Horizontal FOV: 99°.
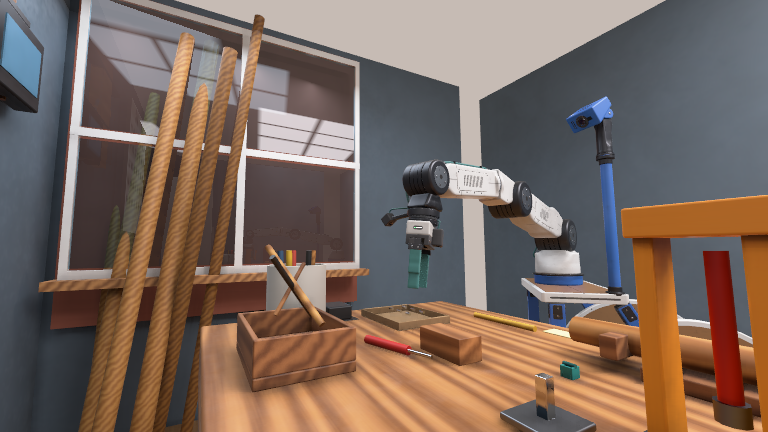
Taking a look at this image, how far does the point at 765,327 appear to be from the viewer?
29.4cm

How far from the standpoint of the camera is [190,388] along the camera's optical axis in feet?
5.508

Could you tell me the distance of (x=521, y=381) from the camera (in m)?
0.554

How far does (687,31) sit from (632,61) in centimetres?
29.0

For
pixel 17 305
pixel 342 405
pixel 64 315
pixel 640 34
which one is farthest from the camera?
pixel 640 34

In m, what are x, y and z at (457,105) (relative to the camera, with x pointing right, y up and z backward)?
(0.693, 1.041, -3.096)

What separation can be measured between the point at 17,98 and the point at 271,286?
1206 millimetres

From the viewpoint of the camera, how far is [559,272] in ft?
4.049

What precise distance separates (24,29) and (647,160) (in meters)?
3.119

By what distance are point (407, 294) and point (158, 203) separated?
1.803 m

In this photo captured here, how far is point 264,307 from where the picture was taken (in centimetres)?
203.9

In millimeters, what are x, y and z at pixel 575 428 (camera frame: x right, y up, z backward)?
(226, -251, -387)

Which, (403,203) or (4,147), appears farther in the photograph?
(403,203)

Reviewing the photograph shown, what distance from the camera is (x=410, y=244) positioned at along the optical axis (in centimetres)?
63.3

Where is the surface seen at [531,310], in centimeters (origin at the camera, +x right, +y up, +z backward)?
(67.4, -43.2, -150.1)

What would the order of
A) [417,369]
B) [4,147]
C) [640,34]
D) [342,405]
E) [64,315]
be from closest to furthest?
[342,405], [417,369], [4,147], [64,315], [640,34]

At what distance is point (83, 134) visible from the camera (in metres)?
1.570

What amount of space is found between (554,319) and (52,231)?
7.585 ft

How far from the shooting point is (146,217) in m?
1.492

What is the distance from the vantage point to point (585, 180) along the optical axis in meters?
2.432

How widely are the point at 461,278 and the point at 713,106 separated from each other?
1.973m

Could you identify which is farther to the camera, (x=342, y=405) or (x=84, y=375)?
(x=84, y=375)
